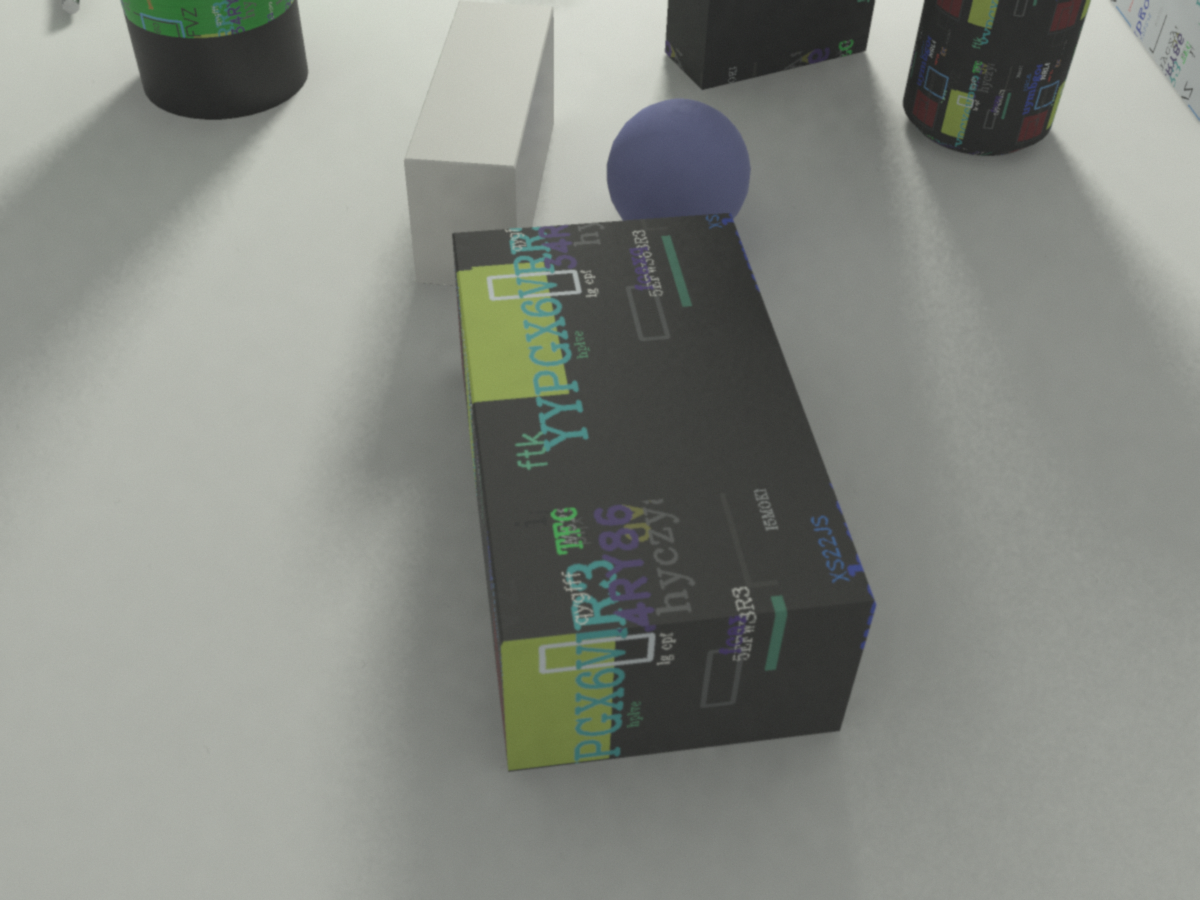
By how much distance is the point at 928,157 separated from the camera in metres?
0.572

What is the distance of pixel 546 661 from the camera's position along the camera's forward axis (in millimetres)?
320

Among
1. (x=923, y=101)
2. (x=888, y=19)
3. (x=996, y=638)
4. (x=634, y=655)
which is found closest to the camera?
(x=634, y=655)

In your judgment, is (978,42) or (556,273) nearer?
(556,273)

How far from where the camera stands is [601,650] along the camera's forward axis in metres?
0.320

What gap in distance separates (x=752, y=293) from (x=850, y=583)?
0.382 ft

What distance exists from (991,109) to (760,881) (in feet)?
1.174

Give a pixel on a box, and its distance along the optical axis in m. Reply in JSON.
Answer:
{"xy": [648, 496], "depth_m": 0.347}

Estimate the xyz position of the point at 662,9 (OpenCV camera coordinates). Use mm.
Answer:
(32, -225, 661)

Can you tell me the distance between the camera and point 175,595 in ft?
1.298

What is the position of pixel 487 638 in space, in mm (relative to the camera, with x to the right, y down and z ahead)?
(-34, 56, 387)

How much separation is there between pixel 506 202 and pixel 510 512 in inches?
6.63

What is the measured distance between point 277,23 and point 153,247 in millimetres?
124

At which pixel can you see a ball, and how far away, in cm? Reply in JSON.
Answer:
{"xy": [678, 163], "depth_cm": 48.1}

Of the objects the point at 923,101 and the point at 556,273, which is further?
the point at 923,101

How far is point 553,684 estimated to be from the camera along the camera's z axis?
32.8cm

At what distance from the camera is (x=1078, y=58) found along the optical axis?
0.635 m

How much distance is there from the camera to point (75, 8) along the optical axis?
0.638 meters

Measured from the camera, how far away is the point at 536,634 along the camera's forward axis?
0.314m
